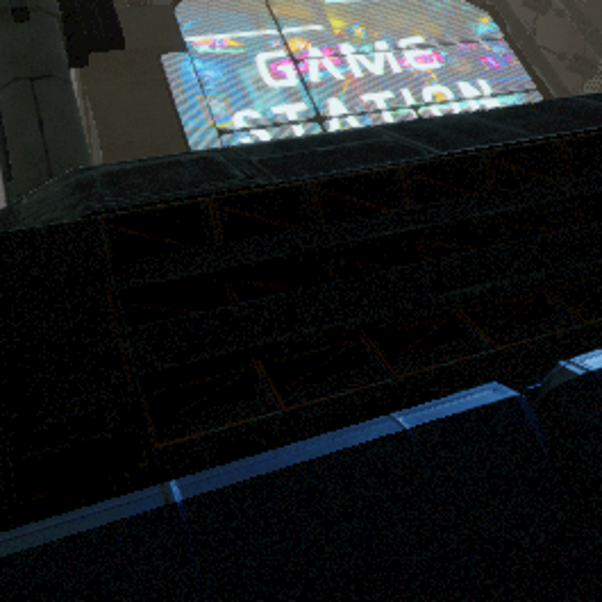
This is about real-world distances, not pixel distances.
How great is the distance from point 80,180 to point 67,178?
0.64ft

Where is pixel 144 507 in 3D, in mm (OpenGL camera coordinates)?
(-436, -574, -2158)

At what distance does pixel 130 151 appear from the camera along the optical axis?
16746 mm

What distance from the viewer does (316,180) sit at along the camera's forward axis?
3504 mm

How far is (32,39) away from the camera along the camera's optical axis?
7.05 metres

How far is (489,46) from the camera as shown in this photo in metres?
19.7

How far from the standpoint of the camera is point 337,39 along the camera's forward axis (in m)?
18.8

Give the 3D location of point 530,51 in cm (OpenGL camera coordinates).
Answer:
(708, 774, -2131)

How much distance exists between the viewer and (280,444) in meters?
2.73

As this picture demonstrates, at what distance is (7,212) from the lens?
410 centimetres

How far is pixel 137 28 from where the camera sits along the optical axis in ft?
60.0

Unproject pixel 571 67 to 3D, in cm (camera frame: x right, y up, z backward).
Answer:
(828, 720, -2113)

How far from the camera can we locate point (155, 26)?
1844cm
